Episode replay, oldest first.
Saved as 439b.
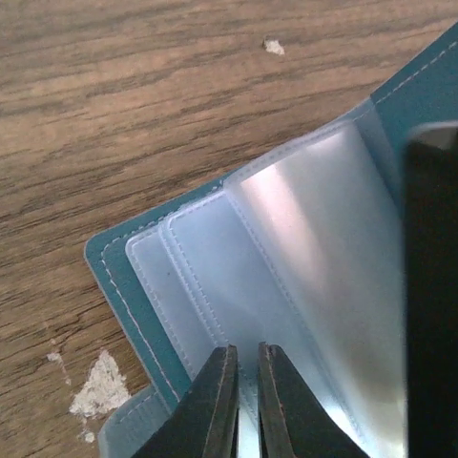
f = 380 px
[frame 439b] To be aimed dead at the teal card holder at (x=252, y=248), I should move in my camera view up.
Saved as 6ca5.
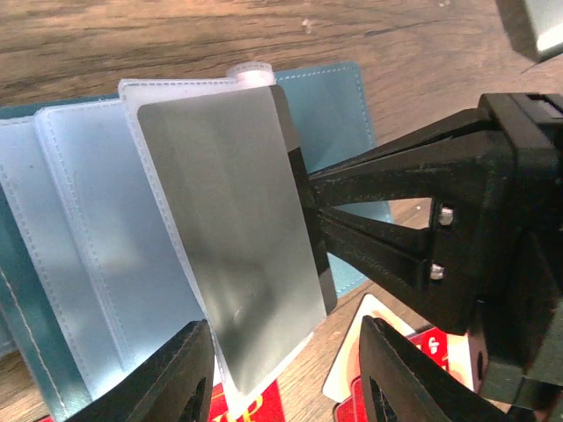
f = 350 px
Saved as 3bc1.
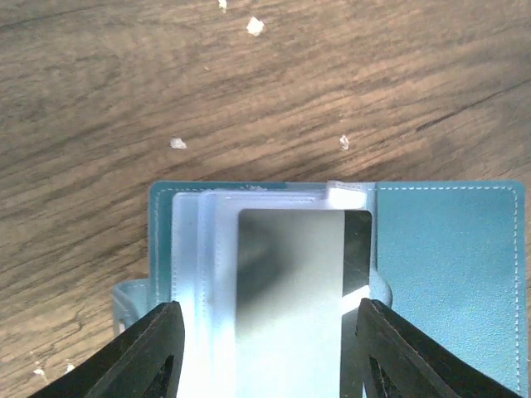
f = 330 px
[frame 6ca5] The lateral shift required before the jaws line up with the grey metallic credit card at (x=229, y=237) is 0.017 meters to the left.
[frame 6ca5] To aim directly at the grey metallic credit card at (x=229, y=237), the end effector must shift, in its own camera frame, up.
